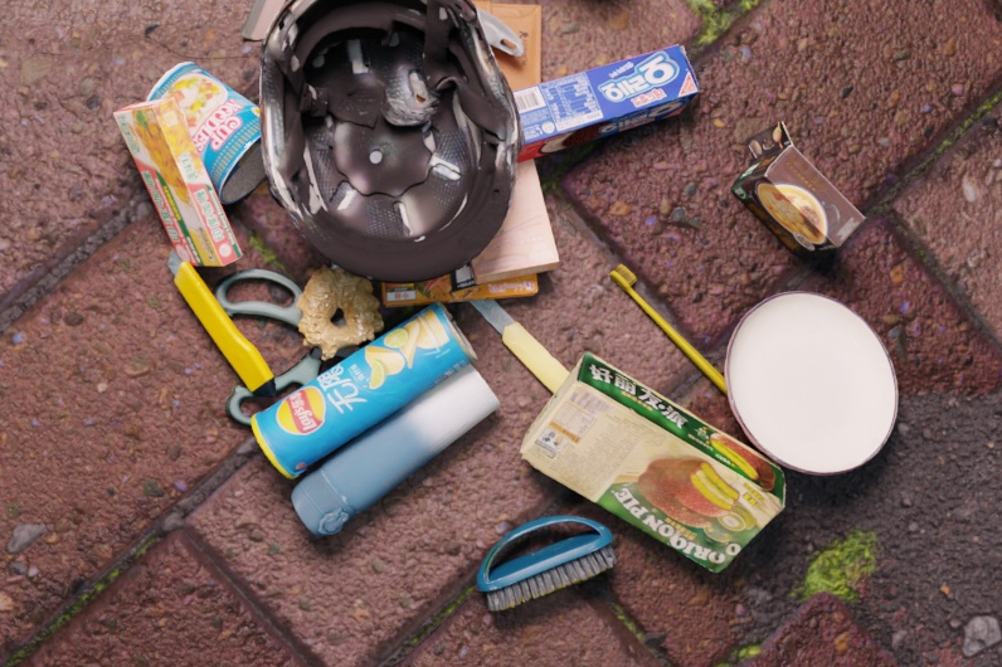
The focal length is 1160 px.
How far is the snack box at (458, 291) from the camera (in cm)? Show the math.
Opposite edges: (379, 291), (537, 278)
Real span across the line of sight ≈ 15.6 cm
Span in pixels = √((537 - 379)² + (291 - 278)²) = 159 px
Depth = focal length × real span / span in pixels = 1160 × 15.6 / 159 = 113.8 cm
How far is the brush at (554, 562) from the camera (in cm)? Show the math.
Opposite edges: (476, 583), (611, 532)
Real span across the line of sight ≈ 14.4 cm
Span in pixels = √((611 - 476)² + (583 - 532)²) = 144 px
Depth = focal length × real span / span in pixels = 1160 × 14.4 / 144 = 116.0 cm
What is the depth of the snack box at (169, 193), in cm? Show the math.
Opposite edges: (142, 102), (216, 267)
Real span across the line of sight ≈ 16.6 cm
Span in pixels = √((216 - 142)² + (267 - 102)²) = 181 px
Depth = focal length × real span / span in pixels = 1160 × 16.6 / 181 = 106.4 cm
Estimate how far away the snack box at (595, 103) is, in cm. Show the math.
Opposite edges: (520, 124), (693, 72)
Real span across the line of sight ≈ 17.7 cm
Span in pixels = √((693 - 520)² + (124 - 72)²) = 181 px
Depth = focal length × real span / span in pixels = 1160 × 17.7 / 181 = 113.4 cm
